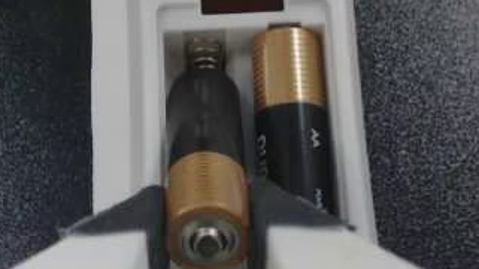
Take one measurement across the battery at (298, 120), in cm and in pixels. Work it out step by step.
Actual size ≈ 1.4 cm
Edges: (255, 125), (329, 118)
Size in pixels = √((329 - 255)² + (125 - 118)²) = 74 px
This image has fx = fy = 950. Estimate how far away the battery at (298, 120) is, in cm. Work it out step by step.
Depth = focal length × actual size / size in pixels = 950 × 1.4 / 74 = 18.0 cm
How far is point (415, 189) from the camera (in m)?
0.200
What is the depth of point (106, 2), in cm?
21.2
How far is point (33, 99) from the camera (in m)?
0.207
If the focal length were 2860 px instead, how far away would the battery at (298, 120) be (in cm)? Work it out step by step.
Depth = focal length × actual size / size in pixels = 2860 × 1.4 / 74 = 54.1 cm
